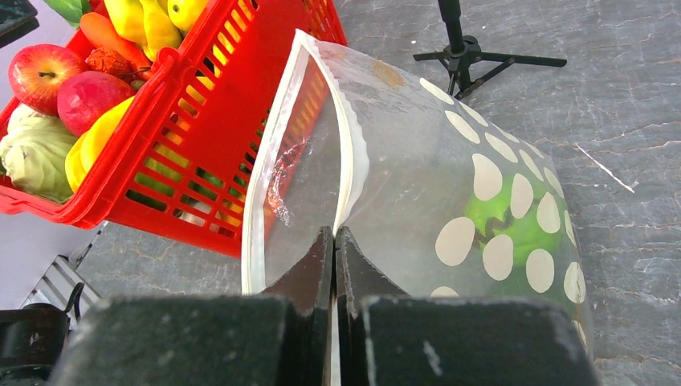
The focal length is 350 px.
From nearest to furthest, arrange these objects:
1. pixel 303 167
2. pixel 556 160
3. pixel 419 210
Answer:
pixel 419 210
pixel 303 167
pixel 556 160

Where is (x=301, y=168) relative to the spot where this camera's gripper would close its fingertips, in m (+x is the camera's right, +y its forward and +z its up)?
(-0.020, 0.050, 0.032)

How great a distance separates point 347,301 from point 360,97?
0.12m

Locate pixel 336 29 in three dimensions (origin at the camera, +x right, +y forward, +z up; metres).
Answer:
(-0.004, 0.522, 0.248)

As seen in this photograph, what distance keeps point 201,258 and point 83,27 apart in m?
0.35

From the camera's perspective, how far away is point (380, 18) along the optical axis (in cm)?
57.9

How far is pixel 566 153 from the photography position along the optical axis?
0.35m

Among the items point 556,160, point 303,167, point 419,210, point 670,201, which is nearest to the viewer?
point 419,210

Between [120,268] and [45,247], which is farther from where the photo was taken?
[45,247]

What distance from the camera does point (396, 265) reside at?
16.1cm

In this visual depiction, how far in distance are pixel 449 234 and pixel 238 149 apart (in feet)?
0.90

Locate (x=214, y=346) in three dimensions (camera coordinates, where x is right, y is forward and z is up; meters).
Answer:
(-0.011, 0.031, -0.014)

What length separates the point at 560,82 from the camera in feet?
1.27

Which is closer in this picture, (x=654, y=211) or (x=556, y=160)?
(x=654, y=211)

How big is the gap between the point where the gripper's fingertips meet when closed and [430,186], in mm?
61

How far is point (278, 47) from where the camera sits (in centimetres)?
41.0

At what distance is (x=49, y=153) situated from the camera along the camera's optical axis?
354 millimetres

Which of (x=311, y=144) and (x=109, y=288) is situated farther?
(x=109, y=288)

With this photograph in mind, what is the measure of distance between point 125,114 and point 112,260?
44.3cm

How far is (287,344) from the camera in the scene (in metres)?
0.04

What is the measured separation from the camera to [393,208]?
164mm

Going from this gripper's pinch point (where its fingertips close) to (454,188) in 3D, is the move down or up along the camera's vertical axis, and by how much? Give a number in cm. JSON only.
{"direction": "up", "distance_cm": 2.0}

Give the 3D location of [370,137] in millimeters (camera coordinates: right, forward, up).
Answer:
(15, 160, 26)

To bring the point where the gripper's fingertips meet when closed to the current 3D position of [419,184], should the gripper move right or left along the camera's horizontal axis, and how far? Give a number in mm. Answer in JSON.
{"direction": "right", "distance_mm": 42}

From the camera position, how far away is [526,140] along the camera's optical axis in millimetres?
376

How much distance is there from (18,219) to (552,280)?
0.82m

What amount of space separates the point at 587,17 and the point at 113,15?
576mm
